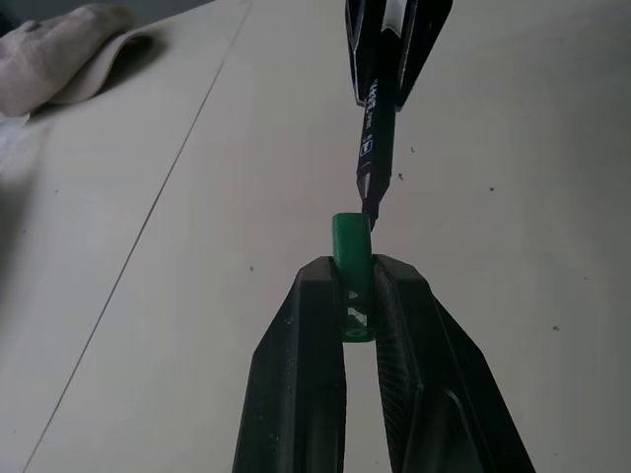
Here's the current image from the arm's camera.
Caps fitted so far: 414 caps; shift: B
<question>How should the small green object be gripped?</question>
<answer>Hold it gently by its sides so it doesn't slip or get crushed.</answer>
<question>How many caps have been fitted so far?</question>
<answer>So far, 414 caps have been fitted.</answer>
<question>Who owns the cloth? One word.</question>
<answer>Unknown</answer>
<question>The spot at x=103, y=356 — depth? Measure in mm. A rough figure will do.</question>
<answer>197</answer>
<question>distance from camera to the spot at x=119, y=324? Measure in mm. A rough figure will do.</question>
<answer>206</answer>
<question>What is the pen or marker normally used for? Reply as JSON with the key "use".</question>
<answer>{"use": "writing or drawing"}</answer>
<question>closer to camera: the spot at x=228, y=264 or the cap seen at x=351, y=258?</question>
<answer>cap seen at x=351, y=258</answer>
